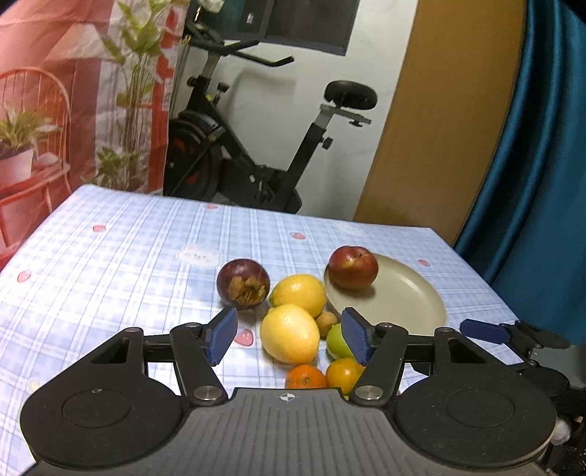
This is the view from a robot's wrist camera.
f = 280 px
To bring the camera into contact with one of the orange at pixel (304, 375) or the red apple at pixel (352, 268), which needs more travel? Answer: The red apple.
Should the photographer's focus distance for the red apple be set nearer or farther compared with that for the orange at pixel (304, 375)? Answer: Farther.
